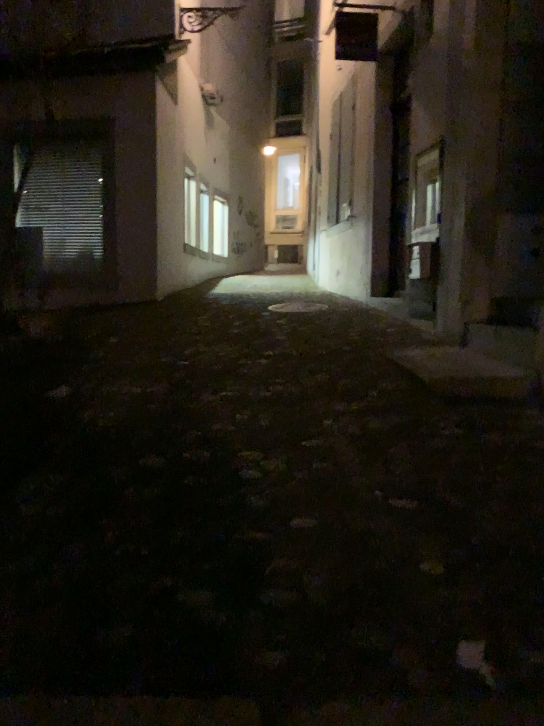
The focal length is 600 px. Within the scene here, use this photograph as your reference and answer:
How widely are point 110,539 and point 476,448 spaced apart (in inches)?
65.6

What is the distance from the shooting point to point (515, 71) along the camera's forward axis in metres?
4.34

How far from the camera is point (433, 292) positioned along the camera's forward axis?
4973mm

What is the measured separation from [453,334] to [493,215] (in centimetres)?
93

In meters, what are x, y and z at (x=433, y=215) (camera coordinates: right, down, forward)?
(1.34, -1.15, 4.94)

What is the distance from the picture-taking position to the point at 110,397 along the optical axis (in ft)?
10.8

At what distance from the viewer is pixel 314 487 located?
94.1 inches

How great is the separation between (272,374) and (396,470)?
1402 millimetres

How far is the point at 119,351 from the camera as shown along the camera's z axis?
14.3ft

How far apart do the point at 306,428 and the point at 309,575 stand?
1.13 meters

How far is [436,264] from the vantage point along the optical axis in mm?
4922

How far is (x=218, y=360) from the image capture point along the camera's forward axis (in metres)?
4.12

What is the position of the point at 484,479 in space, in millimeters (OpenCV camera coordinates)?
(889, 517, 2496)

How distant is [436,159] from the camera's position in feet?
15.8

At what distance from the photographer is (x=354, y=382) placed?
3.65 metres

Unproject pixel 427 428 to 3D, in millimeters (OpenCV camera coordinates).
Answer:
(782, 365, 2988)
